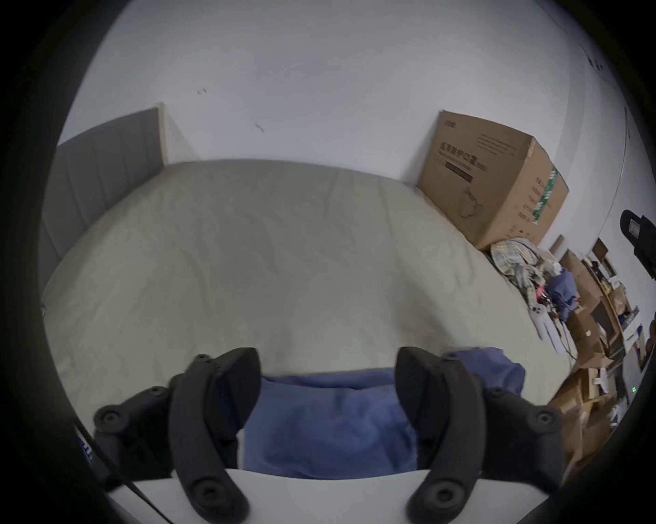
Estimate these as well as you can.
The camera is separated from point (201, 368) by 0.07 m.
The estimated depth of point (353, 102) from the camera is 0.73 m.
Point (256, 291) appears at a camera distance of 0.31 m.
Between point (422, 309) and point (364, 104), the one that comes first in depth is point (422, 309).
